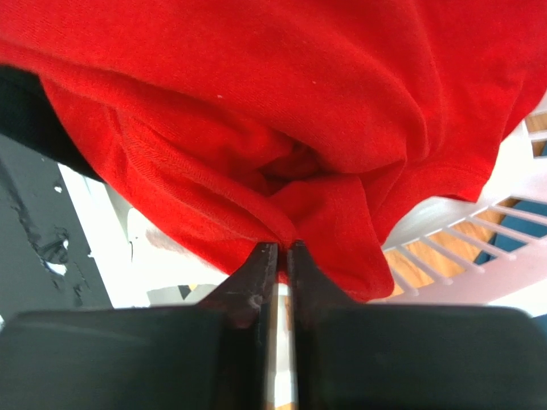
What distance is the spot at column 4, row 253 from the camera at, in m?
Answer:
0.321 m or so.
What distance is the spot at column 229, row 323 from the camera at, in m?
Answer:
0.042 m or so.
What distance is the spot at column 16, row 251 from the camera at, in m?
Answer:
0.321 m or so.
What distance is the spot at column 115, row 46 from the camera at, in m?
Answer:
0.101 m or so.
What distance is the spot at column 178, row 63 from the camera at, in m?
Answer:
0.104 m or so.
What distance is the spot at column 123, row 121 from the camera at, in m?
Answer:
0.121 m or so.
